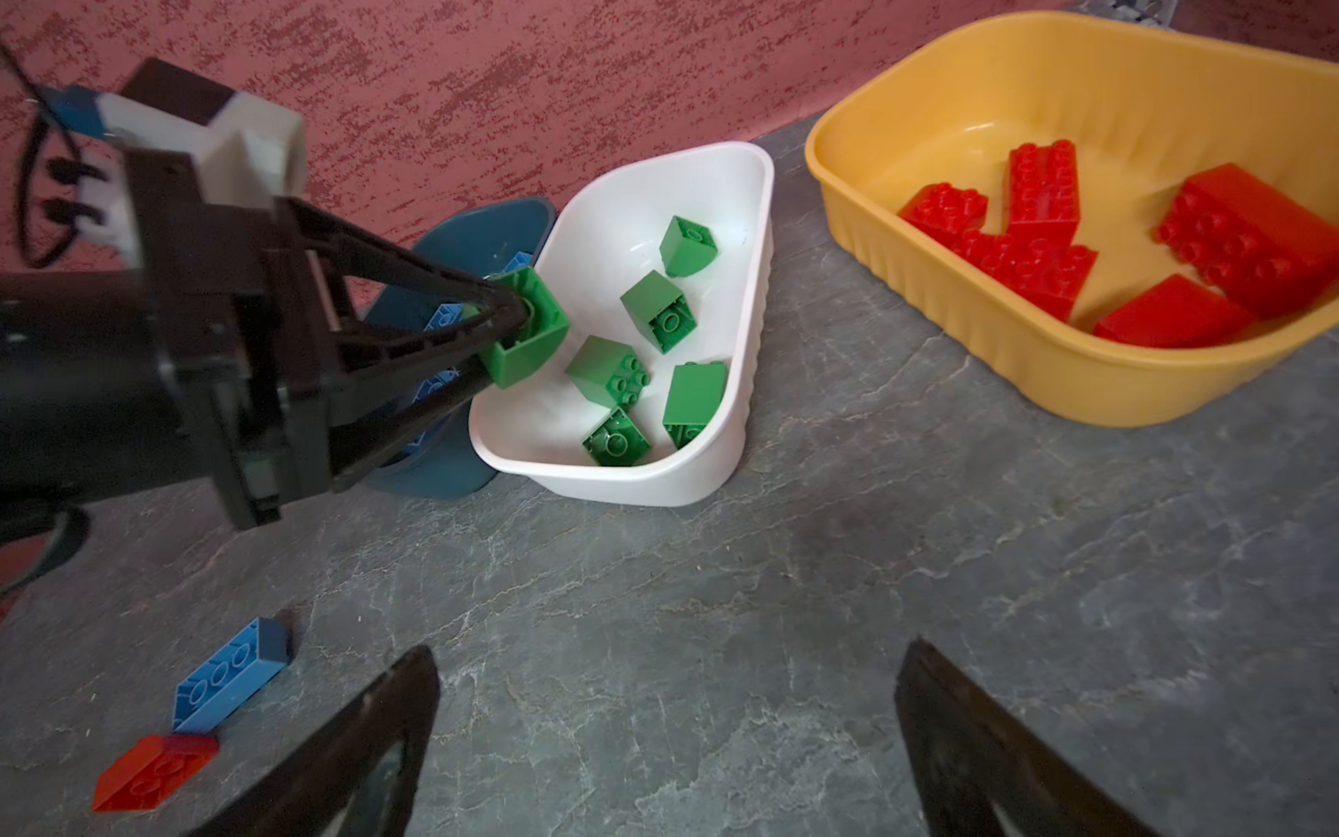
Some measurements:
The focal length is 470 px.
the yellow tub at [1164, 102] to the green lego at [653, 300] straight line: 0.289 m.
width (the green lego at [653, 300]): 0.047 m.
